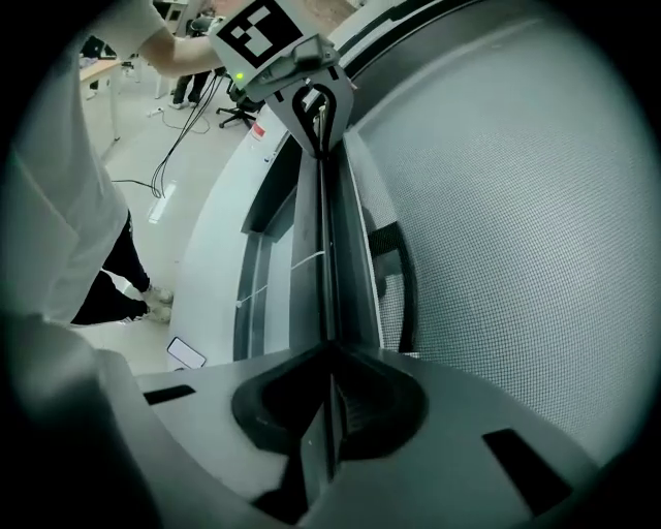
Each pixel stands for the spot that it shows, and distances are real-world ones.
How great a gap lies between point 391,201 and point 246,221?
71.9 centimetres

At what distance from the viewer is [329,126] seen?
0.156 m

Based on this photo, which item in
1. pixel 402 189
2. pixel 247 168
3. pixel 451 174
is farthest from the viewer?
pixel 247 168

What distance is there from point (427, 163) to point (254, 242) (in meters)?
0.818

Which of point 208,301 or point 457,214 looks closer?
point 457,214

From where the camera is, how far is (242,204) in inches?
32.10

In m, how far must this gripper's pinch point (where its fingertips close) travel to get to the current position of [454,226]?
0.164

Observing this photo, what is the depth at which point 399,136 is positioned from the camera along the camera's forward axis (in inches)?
8.40

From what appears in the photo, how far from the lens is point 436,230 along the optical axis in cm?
14.8

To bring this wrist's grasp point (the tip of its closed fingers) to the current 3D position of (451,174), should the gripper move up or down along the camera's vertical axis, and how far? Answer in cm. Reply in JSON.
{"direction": "up", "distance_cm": 15.9}

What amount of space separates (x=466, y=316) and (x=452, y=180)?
149mm

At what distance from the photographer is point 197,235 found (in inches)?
24.91

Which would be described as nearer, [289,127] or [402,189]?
[289,127]

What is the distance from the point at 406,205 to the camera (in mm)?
181

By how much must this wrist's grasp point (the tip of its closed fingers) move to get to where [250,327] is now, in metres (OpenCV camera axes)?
(-0.372, 0.239, 0.542)

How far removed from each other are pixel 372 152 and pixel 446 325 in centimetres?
30.0

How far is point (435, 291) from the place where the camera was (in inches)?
5.63

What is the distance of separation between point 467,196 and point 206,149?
5.148 feet

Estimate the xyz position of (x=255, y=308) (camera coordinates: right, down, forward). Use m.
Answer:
(-0.355, 0.206, 0.670)

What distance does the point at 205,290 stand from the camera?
603mm

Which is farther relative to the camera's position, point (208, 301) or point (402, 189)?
point (208, 301)

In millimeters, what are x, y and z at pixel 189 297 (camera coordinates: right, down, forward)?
(-641, 148, 550)

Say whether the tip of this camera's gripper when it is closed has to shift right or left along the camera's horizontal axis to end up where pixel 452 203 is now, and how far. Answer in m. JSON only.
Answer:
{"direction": "right", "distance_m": 0.138}

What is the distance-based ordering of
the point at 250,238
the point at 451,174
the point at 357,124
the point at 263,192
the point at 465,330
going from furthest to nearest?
the point at 250,238
the point at 263,192
the point at 357,124
the point at 451,174
the point at 465,330

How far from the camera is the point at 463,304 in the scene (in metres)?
0.116

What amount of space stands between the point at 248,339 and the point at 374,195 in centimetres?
75.7

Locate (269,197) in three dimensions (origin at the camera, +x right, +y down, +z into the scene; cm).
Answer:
(-25.4, -26.7, 57.7)
